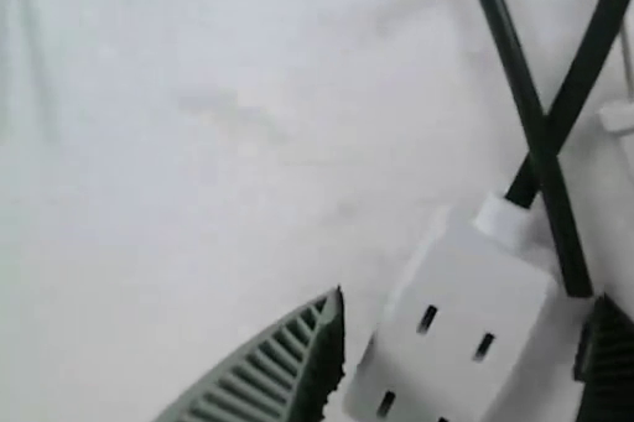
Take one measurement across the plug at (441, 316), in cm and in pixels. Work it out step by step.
Physical size ≈ 2.6 cm
Edge pixels: (394, 292), (519, 355)
Apparent size = √((519 - 394)² + (355 - 292)²) = 140 px
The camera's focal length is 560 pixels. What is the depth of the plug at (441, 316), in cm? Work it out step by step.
Depth = focal length · physical size / apparent size = 560 · 2.6 / 140 = 10.4 cm
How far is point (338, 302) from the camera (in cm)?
11.9
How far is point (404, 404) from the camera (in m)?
0.11
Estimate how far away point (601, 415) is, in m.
0.09
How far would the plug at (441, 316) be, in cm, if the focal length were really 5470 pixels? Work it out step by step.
Depth = focal length · physical size / apparent size = 5470 · 2.6 / 140 = 101.6 cm
